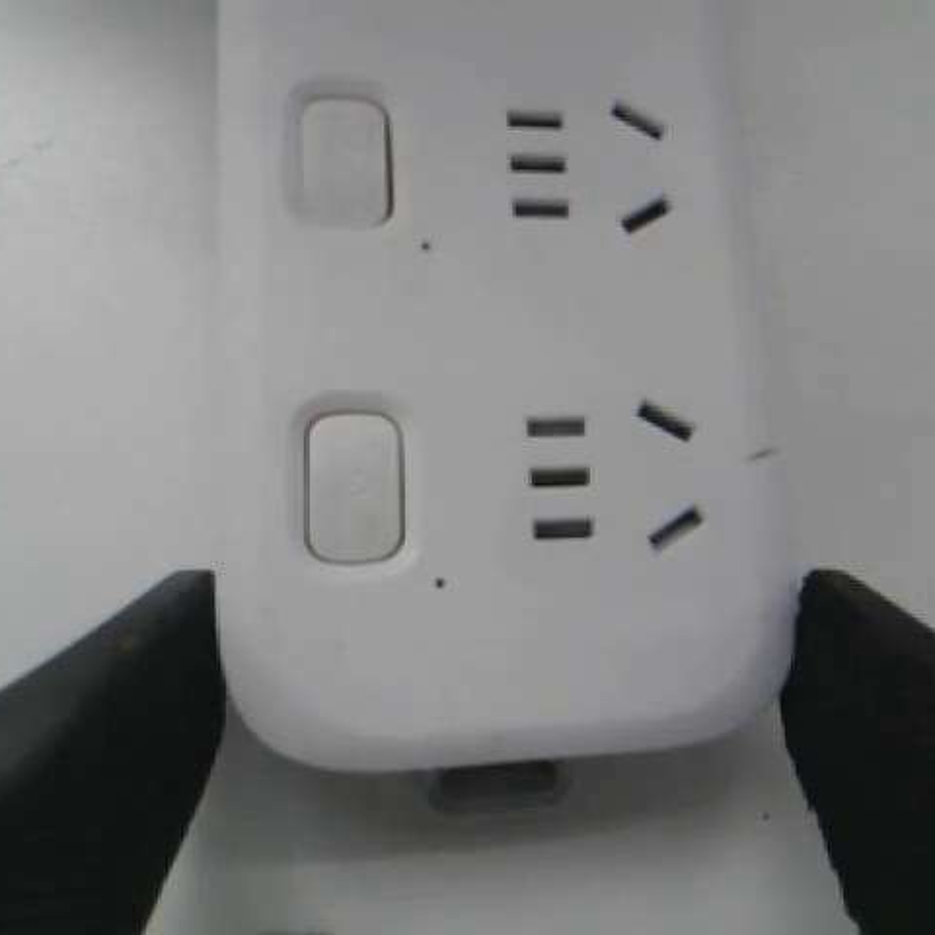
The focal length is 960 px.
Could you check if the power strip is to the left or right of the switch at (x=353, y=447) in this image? right
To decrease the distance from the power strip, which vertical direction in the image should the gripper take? up
